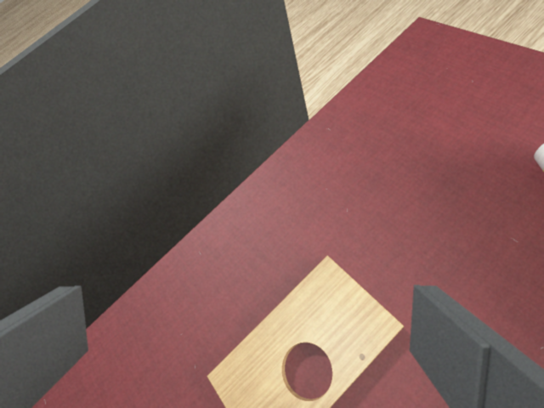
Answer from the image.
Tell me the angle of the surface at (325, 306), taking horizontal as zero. 0 deg.
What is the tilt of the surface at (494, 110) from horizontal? 0 deg.
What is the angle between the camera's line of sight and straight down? 30 deg.
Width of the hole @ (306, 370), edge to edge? 0.044 m.
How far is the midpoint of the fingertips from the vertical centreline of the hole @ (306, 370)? 0.029 m.
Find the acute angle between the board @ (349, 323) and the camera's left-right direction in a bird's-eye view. 42 deg.
